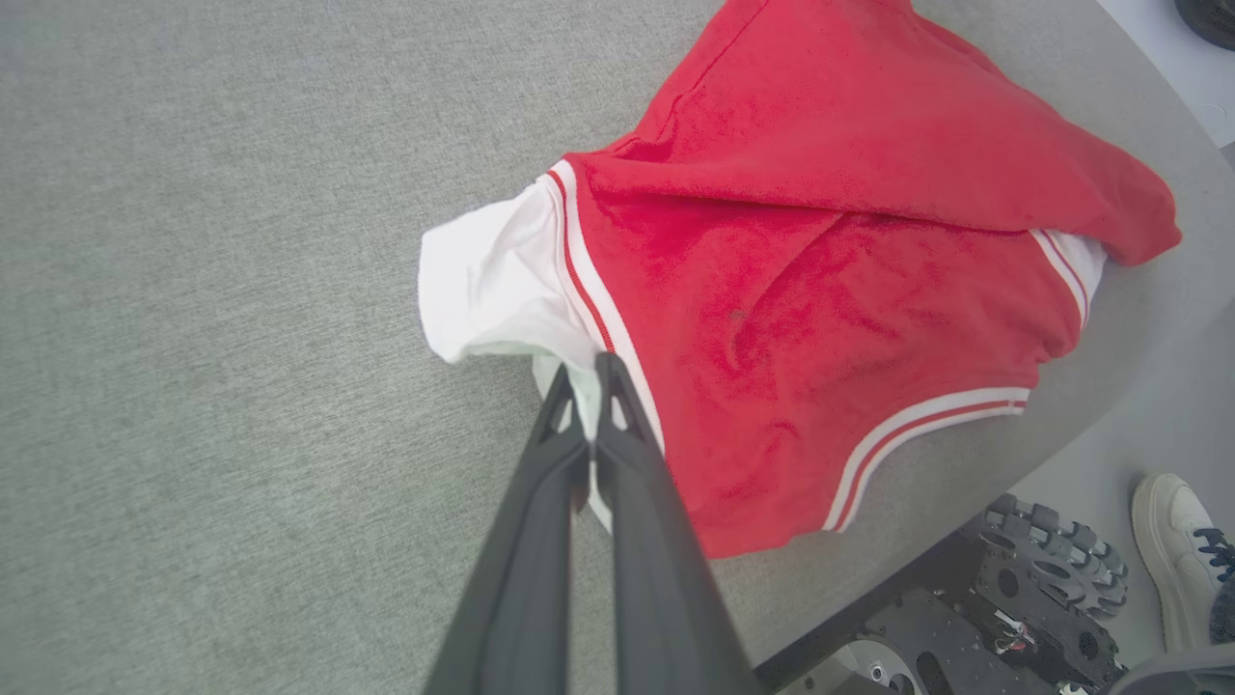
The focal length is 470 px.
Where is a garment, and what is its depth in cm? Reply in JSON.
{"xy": [820, 289], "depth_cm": 22.4}
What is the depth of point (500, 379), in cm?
18.5
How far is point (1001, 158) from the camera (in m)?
0.265
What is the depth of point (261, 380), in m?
0.167
